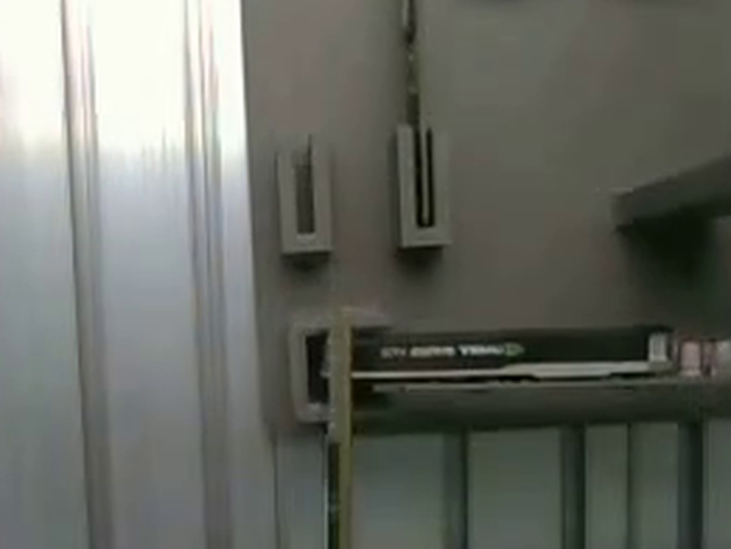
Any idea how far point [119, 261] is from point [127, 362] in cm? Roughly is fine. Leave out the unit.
3

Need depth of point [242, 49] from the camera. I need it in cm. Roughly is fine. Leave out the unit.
37

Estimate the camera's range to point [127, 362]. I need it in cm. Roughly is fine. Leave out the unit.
36

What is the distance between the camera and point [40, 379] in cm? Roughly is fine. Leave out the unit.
36

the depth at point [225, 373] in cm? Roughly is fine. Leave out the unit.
36

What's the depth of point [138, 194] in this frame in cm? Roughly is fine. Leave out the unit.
36

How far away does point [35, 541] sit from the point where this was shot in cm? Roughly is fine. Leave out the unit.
35

